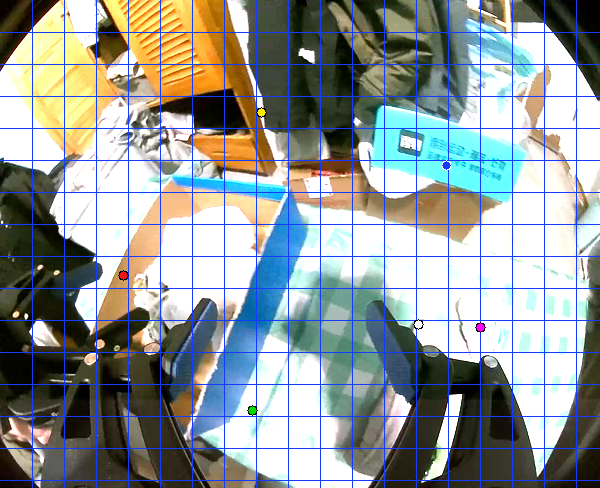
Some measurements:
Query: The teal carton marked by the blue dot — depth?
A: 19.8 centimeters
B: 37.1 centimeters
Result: B
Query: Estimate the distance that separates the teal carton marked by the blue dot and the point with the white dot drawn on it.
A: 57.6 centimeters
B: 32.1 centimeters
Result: B
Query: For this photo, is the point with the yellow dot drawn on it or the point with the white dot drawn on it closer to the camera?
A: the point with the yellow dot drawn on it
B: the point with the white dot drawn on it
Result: B
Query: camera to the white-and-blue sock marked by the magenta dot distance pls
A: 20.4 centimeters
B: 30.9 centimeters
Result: A
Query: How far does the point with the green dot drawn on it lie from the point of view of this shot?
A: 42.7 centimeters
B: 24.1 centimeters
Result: B
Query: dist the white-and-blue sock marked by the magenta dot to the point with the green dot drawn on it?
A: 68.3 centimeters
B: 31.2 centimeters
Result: B
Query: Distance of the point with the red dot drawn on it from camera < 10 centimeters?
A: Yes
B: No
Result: B
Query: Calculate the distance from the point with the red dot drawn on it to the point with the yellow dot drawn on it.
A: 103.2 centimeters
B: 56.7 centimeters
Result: B
